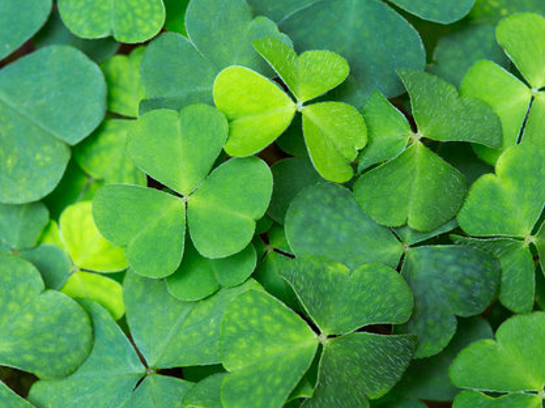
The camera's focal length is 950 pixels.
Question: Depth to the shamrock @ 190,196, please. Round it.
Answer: 17 cm

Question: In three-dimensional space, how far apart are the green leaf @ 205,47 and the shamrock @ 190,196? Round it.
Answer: 3 cm

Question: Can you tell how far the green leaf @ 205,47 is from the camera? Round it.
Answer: 17 cm

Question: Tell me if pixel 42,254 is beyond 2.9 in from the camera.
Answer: yes

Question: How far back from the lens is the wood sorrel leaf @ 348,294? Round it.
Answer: 16 cm

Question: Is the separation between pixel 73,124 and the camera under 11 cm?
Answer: no

